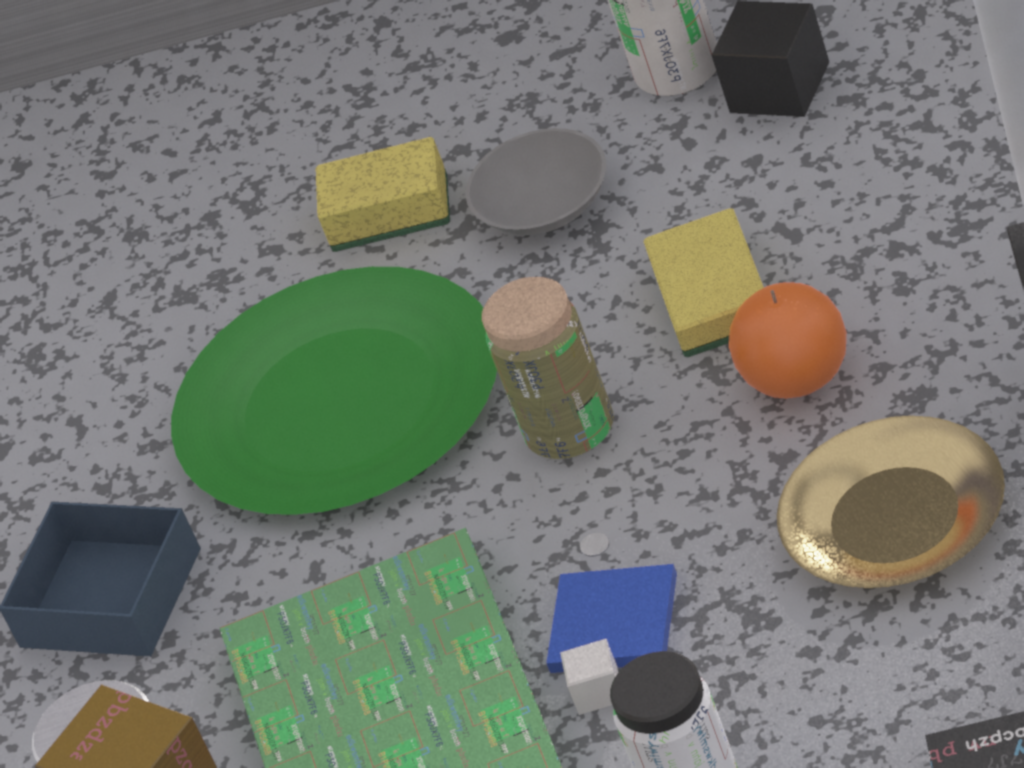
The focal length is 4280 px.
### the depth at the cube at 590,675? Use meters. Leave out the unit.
2.69

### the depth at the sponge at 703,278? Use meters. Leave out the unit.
2.92

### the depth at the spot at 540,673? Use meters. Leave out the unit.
2.74

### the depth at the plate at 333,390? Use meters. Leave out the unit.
2.98

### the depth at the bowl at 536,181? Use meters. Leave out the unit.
3.08

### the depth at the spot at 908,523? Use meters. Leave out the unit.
2.74

